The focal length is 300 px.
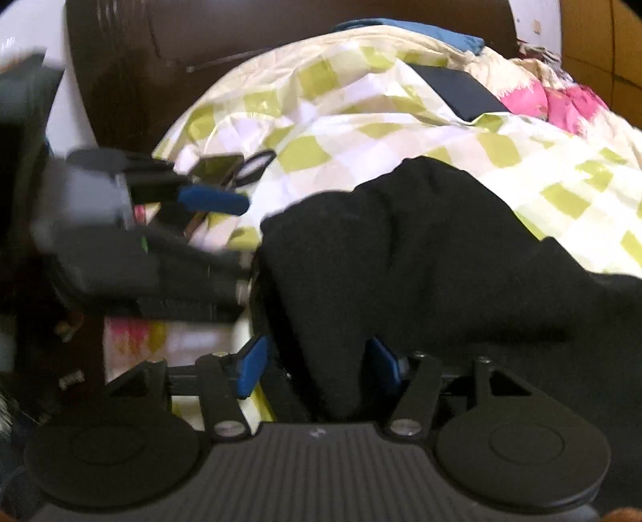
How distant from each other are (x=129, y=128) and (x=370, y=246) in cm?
65.0

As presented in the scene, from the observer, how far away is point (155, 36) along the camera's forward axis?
42.9 cm

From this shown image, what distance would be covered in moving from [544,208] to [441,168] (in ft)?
0.495

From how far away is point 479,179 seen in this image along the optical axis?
275mm

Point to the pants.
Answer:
(421,257)

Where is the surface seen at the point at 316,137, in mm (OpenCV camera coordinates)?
(4, -161, 339)

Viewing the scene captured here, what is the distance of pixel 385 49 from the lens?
405mm

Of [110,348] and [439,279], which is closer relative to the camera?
[439,279]

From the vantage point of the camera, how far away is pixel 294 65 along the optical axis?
1.369ft

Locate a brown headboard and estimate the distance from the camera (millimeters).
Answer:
(200, 36), 472 millimeters

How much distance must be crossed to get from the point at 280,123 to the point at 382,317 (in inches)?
15.16

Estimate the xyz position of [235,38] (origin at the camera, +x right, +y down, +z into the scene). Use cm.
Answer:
(-17.4, -51.8, 50.2)

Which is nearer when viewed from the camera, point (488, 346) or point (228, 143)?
point (488, 346)

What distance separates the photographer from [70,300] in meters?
0.086

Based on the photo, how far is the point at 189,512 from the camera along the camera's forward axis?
0.105ft

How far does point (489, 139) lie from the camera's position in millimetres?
307

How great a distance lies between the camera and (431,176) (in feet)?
0.602

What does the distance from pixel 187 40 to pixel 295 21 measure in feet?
0.835

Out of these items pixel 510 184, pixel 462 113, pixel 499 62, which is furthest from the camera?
pixel 499 62
